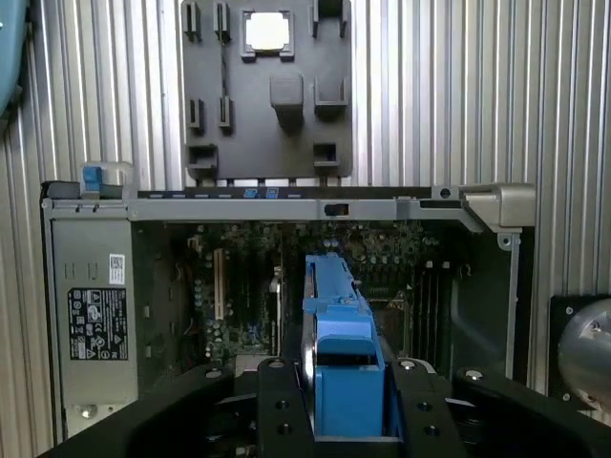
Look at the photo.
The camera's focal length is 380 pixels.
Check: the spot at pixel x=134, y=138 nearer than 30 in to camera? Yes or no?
yes
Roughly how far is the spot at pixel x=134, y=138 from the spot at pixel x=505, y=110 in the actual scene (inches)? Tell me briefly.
Somewhere around 18.5 in.
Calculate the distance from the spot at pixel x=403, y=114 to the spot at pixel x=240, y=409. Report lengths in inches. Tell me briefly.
Roughly 17.4 in in a straight line.
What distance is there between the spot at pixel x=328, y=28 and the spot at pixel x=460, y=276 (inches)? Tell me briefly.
~13.4 in
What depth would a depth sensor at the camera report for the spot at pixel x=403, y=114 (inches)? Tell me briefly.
The depth is 18.7 in.
